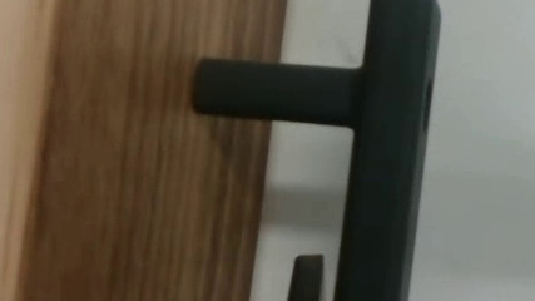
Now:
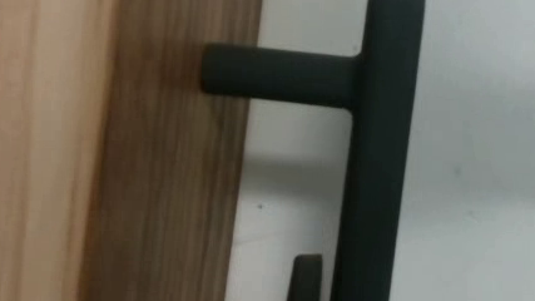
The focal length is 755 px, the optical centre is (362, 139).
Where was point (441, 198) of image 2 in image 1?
out of view
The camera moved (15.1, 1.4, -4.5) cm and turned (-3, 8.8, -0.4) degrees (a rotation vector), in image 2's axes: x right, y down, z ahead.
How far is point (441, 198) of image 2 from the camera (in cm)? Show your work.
Same point in image 1: out of view, so can't triangulate
Estimated depth ≈ 26.2 cm
